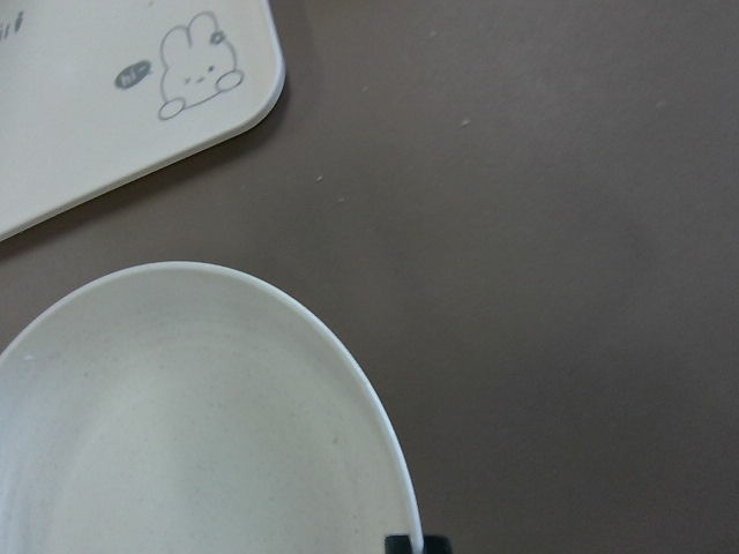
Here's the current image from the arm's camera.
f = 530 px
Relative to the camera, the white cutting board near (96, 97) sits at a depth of 0.348m.
